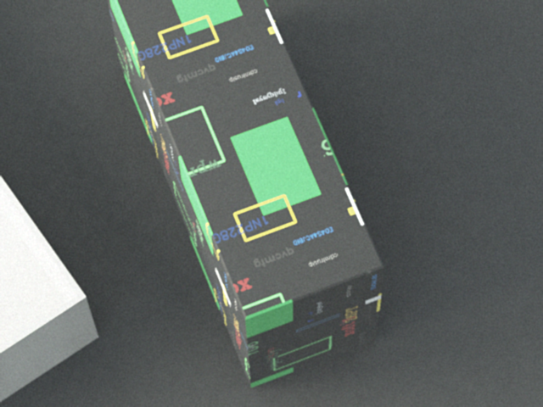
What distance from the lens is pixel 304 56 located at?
2.966 ft

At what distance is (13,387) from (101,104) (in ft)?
0.480

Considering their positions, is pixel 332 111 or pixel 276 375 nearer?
pixel 276 375

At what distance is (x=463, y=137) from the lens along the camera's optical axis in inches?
34.90

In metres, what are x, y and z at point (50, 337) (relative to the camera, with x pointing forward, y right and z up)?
(0.814, -0.096, -0.058)

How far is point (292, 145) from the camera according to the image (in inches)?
30.76

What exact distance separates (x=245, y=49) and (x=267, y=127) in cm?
3.8

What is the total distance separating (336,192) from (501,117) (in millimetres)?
148

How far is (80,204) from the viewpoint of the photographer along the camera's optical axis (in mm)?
876

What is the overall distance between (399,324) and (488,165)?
0.090m

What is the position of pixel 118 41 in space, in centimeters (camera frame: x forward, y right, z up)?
(86.4, -7.0, 7.5)

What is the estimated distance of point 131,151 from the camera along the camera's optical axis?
0.886 m

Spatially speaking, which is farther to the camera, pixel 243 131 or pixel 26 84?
pixel 26 84

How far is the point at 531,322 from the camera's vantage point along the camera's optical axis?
85.1 cm

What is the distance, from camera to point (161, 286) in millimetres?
860

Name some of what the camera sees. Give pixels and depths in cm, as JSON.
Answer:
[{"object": "box", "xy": [252, 180], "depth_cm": 77.6}]

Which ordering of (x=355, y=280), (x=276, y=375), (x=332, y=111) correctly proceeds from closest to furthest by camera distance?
(x=355, y=280) → (x=276, y=375) → (x=332, y=111)

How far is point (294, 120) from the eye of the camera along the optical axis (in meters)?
0.786
